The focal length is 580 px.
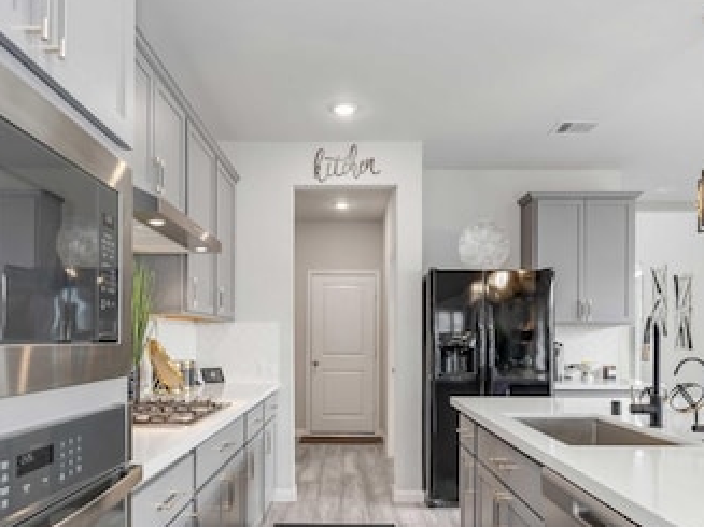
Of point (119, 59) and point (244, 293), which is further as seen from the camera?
point (244, 293)

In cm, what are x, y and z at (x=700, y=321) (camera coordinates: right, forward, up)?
(366, 612, -65)

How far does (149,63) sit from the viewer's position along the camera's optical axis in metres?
2.38

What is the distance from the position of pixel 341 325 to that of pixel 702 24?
187 inches

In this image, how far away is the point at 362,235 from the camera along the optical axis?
23.0 ft

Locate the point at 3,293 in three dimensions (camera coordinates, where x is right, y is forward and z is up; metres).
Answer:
(-0.45, 0.74, -0.04)

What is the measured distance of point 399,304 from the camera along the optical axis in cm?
440

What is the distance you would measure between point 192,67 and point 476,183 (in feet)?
9.00

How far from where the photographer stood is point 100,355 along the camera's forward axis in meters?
0.98

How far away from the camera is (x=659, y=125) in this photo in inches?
166

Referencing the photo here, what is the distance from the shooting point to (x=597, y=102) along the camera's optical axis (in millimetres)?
3806

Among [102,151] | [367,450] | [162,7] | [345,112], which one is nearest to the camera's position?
[102,151]

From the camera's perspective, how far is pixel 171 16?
2810 mm

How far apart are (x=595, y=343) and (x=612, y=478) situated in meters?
4.14

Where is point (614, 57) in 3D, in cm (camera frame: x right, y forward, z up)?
(137, 323, 105)

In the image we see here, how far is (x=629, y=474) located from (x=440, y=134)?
3.39 meters

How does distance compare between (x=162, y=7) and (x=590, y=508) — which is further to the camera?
(x=162, y=7)

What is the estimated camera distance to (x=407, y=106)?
12.6ft

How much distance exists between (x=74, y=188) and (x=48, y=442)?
0.40 metres

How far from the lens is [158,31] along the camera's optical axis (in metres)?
2.94

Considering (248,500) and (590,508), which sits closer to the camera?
(590,508)

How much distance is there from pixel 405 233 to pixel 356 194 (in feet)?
4.09

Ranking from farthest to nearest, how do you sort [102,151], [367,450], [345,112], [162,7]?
[367,450] > [345,112] > [162,7] > [102,151]
